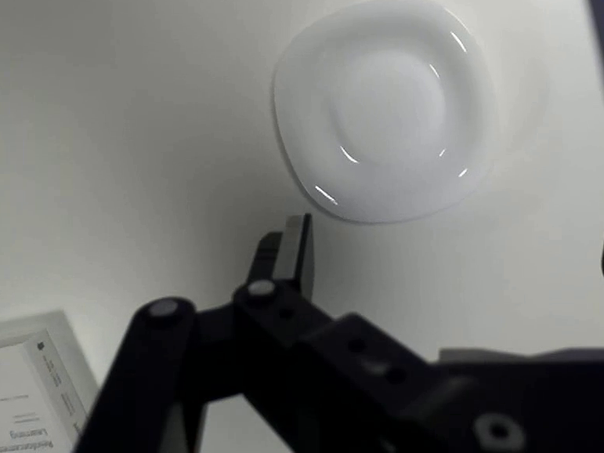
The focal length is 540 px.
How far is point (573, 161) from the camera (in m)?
0.54
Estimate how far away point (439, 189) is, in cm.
55.5
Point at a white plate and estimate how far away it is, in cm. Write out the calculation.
Position in the image: (386, 110)
Opposite edges: (366, 2), (403, 221)
Span in the image = sqrt((403 - 366)^2 + (221 - 2)^2) = 222 px
Actual span: about 22.5 cm
Depth = focal length * actual span / span in the image = 540 * 22.5 / 222 = 54.7 cm
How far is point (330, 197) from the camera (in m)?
0.57
